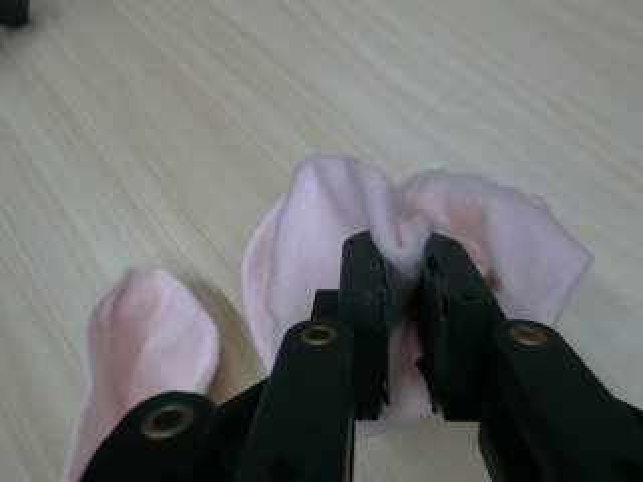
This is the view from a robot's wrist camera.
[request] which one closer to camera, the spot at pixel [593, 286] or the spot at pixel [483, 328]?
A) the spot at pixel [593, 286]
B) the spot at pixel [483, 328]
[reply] B
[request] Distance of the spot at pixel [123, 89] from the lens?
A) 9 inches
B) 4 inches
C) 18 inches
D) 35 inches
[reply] A
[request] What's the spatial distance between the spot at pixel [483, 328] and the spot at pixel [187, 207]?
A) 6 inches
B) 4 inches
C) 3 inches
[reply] A
